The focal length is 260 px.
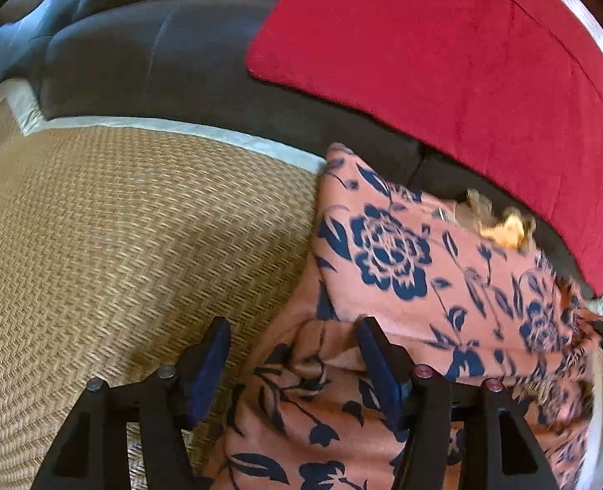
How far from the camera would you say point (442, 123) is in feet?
0.600

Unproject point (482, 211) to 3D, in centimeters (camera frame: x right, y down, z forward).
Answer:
(18.7, -3.6, 21.5)

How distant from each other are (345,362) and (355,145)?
17.7 cm

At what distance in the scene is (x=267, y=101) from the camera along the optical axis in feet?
0.633

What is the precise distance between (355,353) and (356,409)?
0.024m

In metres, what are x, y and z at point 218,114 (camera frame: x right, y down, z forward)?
(-0.074, -0.118, 0.200)

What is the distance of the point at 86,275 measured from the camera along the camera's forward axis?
9.9 centimetres

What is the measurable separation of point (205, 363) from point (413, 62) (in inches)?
9.92

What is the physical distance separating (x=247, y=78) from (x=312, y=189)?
116 millimetres

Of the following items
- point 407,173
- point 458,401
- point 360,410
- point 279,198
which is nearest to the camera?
point 458,401

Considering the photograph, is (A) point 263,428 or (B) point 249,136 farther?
(B) point 249,136

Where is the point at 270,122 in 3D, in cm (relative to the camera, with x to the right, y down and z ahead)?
(-2.6, -10.6, 20.3)

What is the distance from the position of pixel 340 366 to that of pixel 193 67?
0.826 ft

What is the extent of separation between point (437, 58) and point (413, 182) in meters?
0.125

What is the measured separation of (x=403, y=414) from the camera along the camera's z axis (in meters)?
0.060

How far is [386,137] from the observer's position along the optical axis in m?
0.201

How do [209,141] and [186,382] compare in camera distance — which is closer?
[186,382]

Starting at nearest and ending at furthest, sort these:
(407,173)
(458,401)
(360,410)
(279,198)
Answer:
(458,401)
(360,410)
(279,198)
(407,173)

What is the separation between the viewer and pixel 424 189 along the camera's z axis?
22.4 cm

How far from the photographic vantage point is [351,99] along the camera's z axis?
0.603 feet

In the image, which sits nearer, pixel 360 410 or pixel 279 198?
pixel 360 410

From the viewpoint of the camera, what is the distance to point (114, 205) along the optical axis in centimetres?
12.8

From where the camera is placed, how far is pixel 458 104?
17.4cm
